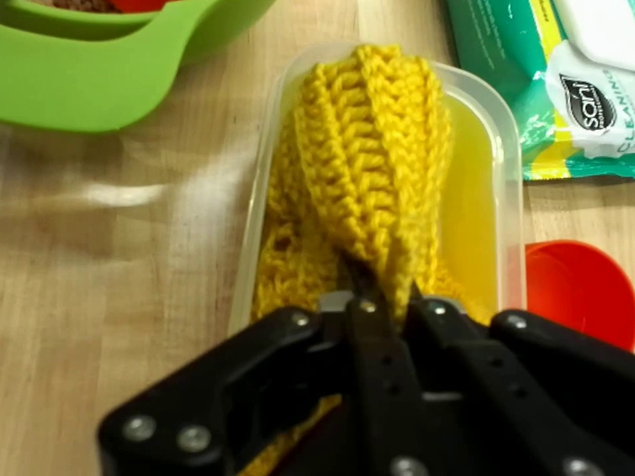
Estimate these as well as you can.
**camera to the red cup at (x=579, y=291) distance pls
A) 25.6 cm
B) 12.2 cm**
A

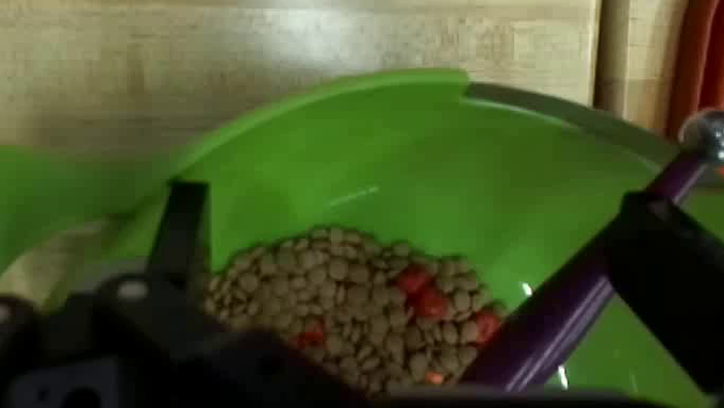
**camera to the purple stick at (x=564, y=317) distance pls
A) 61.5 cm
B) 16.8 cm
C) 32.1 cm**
B

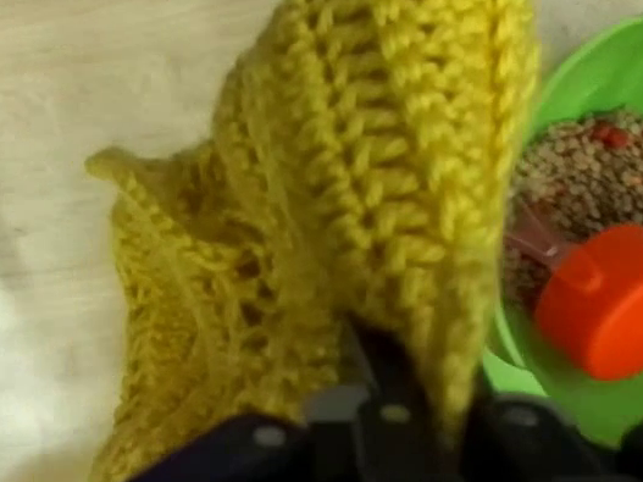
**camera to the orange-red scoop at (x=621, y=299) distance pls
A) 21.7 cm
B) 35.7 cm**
B

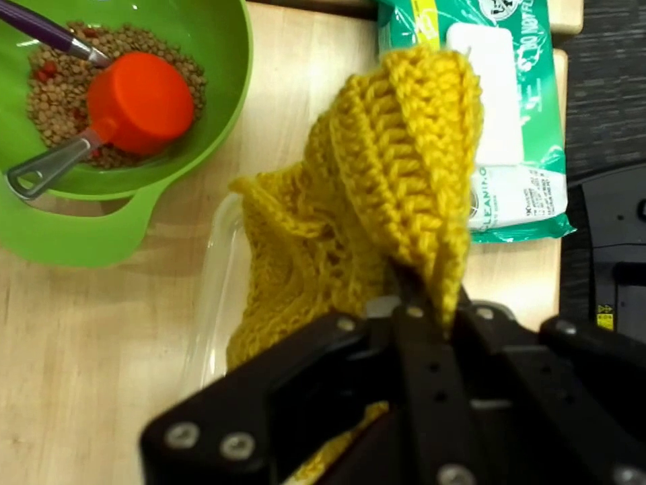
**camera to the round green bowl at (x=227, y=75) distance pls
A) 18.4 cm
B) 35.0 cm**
B

